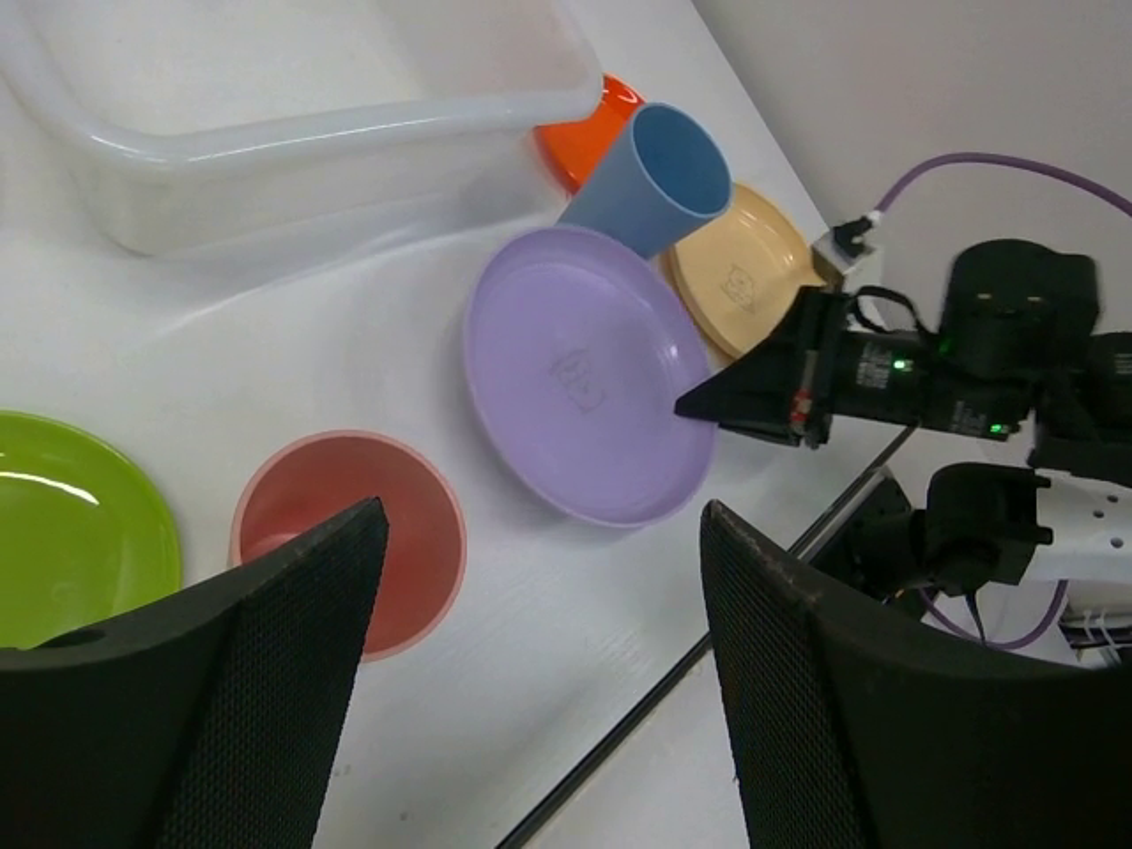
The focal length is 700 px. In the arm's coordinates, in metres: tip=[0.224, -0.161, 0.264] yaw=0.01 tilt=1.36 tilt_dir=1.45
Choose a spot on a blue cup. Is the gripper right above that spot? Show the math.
Blue cup: pixel (639, 211)
Where the gripper would land: (285, 646)
Error right in the image ≈ 0.147 m
Error up in the image ≈ 0.269 m
Image right, in the arm's axes = (cos(yaw), sin(yaw)) = (cos(0.01), sin(0.01)) = (1.000, 0.010)
Image up, in the arm's axes = (-sin(yaw), cos(yaw)) = (-0.010, 1.000)
Move = error right × image right + error up × image up = 0.147 × (1.000, 0.010) + 0.269 × (-0.010, 1.000) = (0.144, 0.270) m
Target = tip + move = (0.224, -0.161) + (0.144, 0.270) = (0.368, 0.109) m
Distance to move = √(0.144² + 0.270²) = 0.306 m
Lined up (within 0.02 m)? 0.306 ≥ 0.02, so no
